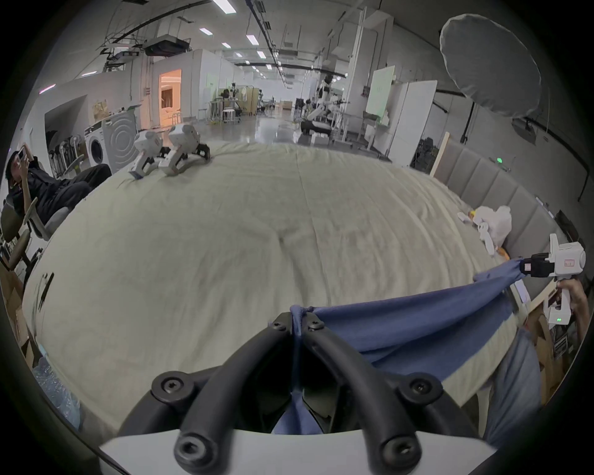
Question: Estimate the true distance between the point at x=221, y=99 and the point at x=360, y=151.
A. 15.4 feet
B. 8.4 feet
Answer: A

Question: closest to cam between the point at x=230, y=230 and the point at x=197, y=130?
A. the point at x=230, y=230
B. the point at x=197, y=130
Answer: A

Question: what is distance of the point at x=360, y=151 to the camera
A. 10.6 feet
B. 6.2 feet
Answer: A

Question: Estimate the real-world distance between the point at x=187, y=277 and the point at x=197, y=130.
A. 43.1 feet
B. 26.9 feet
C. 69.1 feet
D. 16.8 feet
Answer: D

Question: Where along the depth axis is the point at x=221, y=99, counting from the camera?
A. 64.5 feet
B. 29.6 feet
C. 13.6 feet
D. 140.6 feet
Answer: C

